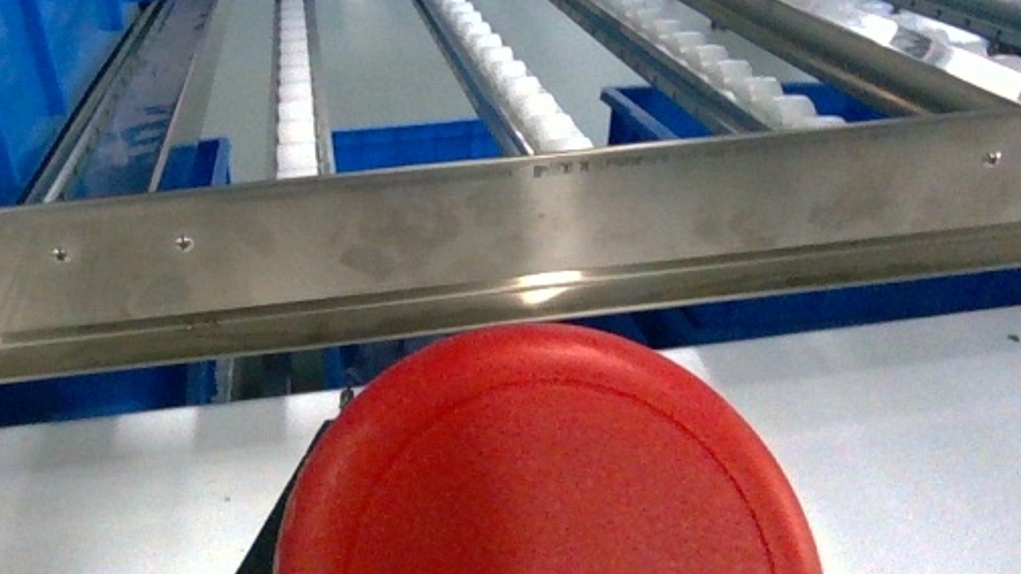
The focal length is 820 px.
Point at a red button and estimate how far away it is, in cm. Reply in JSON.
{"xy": [544, 540], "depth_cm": 6.2}
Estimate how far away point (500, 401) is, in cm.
6.5
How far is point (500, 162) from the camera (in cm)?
37.1
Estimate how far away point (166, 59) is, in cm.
56.3
